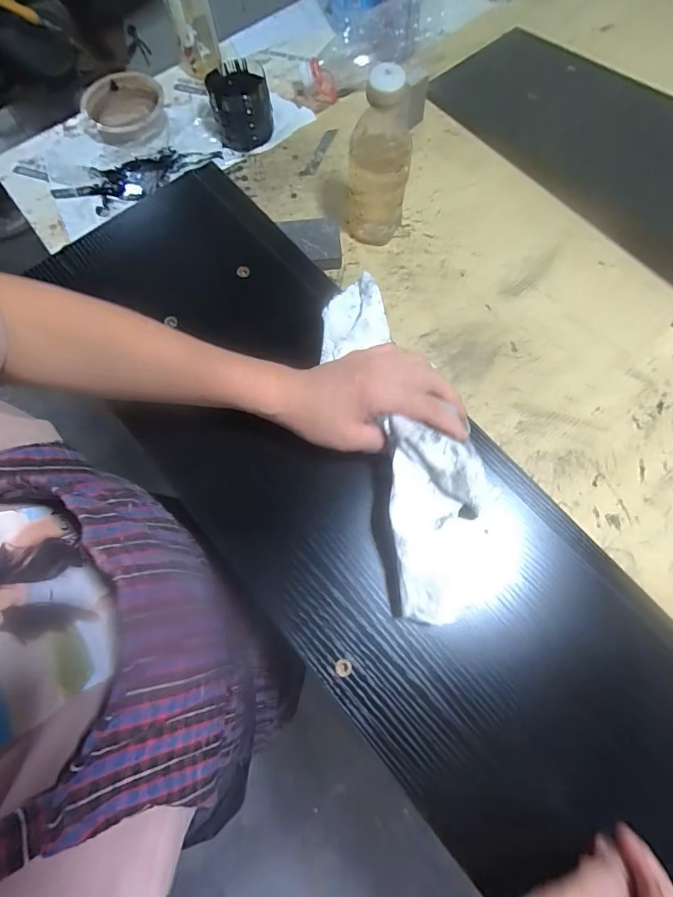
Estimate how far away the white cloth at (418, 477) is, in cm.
36.1
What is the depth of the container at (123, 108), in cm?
72.5
